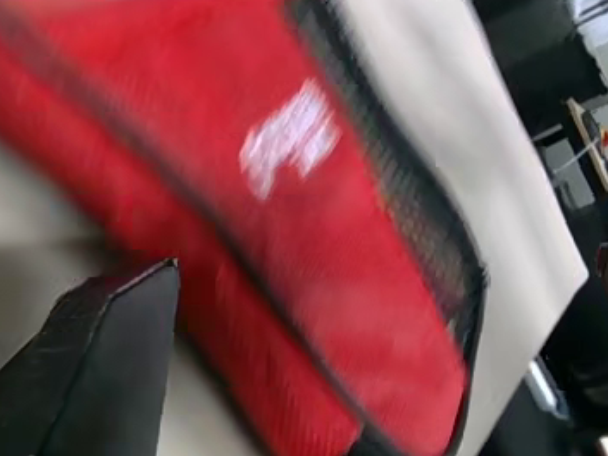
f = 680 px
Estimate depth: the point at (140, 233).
Looks like 110 mm.
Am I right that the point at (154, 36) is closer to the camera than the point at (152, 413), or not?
No.
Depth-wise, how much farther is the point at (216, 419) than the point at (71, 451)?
60 mm behind.
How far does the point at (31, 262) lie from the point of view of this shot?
The camera is 105 mm from the point at (31, 262).
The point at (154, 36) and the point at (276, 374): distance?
They're about 64 mm apart.
